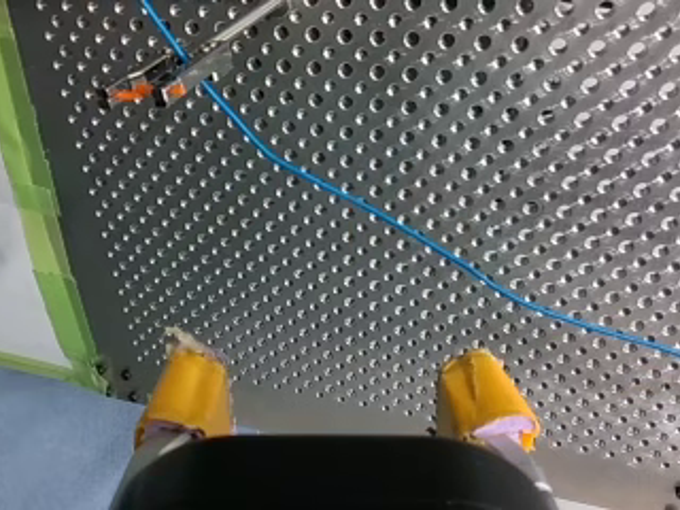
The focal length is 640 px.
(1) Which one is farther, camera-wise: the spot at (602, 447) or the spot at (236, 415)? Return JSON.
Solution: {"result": "spot at (236, 415)"}
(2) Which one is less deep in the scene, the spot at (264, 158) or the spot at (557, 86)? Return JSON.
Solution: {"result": "spot at (557, 86)"}
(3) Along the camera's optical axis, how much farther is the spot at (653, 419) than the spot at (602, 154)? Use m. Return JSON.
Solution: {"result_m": 0.096}
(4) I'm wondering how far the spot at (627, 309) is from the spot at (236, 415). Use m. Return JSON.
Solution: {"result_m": 0.364}
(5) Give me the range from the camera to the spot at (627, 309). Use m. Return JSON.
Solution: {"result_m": 0.437}
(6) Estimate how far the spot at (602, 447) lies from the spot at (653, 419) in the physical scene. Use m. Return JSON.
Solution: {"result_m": 0.049}
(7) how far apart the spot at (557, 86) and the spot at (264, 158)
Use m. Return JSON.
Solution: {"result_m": 0.194}
